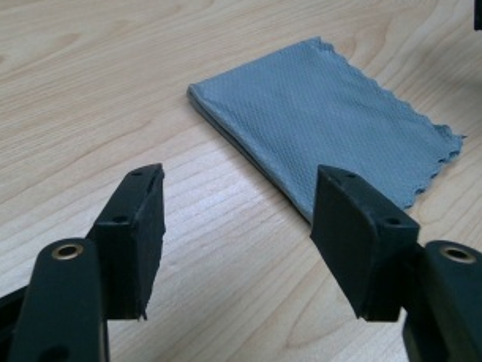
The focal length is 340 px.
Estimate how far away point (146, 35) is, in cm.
24.1
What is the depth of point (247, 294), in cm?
14.2
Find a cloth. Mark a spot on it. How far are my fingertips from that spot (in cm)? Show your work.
Where the fingertips would meet: at (234, 195), depth ≈ 11.4 cm
Cloth: at (324, 128), depth ≈ 20.1 cm
Forward = object depth − fingertip depth = 20.1 − 11.4 = 8.7 cm
Right of the fingertips ≈ 6.0 cm
Down from the fingertips ≈ -3.3 cm
Distance = √(forward² + right² + down²) = √(8.7² + 6.0² + (-3.3)²) = 11.1 cm
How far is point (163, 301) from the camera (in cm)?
13.7
